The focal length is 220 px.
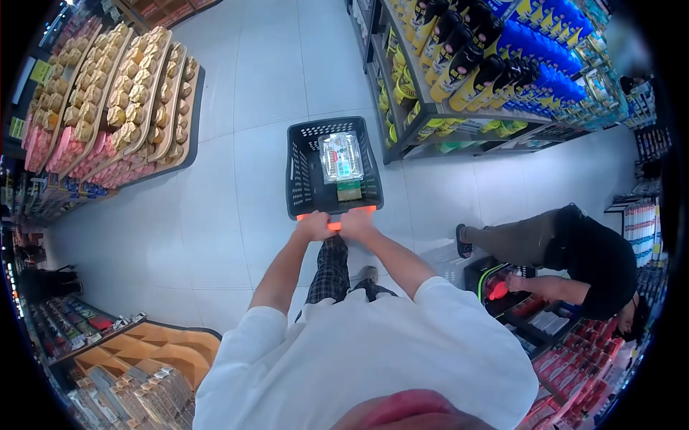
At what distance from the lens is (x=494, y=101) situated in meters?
0.599

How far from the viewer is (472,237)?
1370mm

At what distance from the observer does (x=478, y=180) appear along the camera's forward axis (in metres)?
1.447

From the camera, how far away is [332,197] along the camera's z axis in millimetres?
1371

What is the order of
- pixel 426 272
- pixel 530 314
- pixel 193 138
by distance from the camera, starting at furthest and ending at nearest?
pixel 193 138 > pixel 530 314 > pixel 426 272

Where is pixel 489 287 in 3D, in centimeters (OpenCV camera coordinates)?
(105.4, 60.0, 120.8)

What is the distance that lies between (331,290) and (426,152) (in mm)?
1069

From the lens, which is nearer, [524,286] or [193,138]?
[524,286]

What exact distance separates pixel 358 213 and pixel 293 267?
23.9 centimetres

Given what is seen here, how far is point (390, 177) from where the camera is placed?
1.482 metres

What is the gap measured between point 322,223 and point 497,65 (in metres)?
0.667

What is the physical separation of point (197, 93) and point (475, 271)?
2.682 meters

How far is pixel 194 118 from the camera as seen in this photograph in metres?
1.453

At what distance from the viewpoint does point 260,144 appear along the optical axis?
4.922 ft

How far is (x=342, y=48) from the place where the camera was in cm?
149.7

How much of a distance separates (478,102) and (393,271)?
61.7cm

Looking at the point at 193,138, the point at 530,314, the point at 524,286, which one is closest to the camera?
the point at 524,286

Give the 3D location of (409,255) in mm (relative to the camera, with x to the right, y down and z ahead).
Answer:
(157, 117, 465)

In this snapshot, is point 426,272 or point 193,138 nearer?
point 426,272

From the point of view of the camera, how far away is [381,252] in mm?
508

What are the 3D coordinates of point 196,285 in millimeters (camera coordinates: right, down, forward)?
(-1149, 669, 1435)

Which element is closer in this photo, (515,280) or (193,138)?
(515,280)

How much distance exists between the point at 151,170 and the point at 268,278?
1767mm
